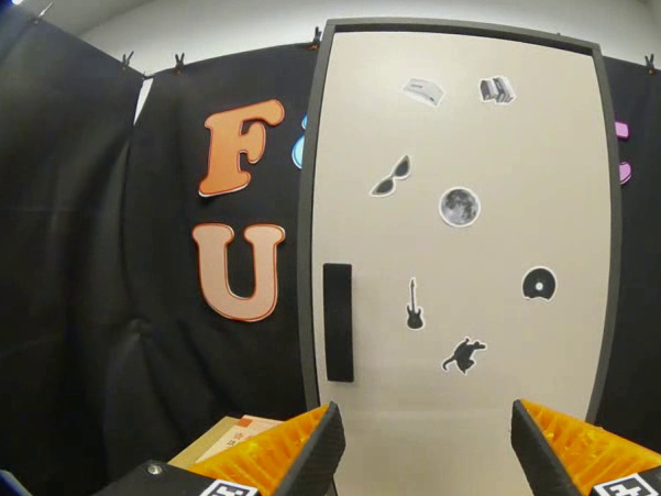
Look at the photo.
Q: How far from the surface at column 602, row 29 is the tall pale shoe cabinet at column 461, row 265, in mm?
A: 1489
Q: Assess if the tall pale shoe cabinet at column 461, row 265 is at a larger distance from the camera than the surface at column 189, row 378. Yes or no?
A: No
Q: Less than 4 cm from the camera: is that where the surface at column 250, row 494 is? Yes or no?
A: No
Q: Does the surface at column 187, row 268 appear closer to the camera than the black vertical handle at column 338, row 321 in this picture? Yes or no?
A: No
